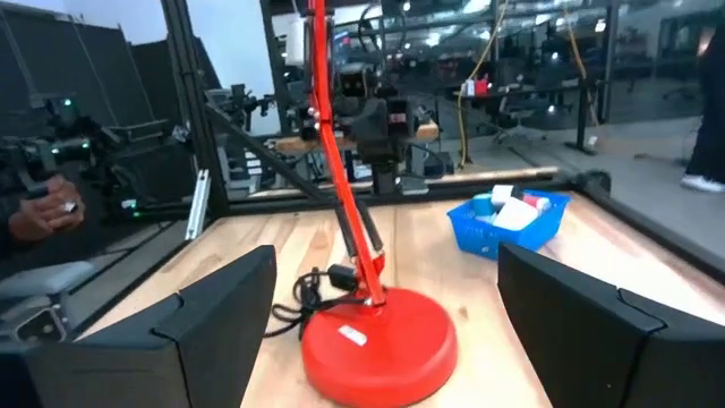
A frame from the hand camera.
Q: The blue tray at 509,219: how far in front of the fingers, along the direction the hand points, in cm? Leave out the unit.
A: 34.6
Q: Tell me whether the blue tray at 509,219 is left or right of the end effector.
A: right
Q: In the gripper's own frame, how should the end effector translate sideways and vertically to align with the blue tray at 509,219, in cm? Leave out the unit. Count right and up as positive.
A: [18.2, -13.4]
